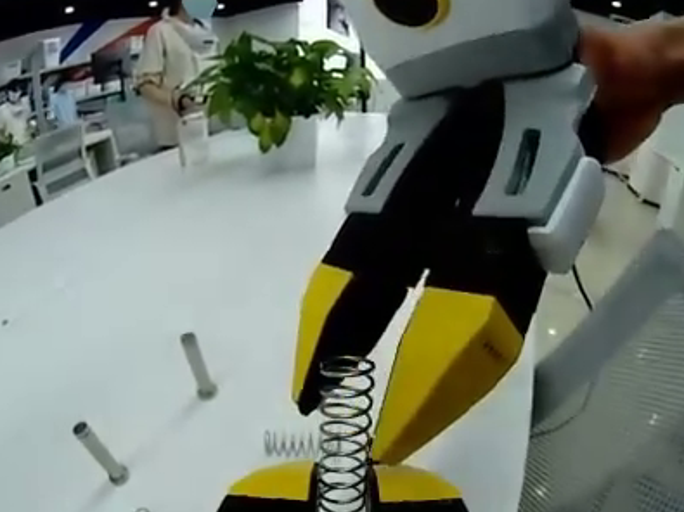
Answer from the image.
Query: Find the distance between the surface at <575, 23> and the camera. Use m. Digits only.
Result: 0.089
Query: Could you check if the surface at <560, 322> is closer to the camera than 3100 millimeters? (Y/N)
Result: Y
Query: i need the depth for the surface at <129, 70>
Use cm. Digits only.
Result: 333.5
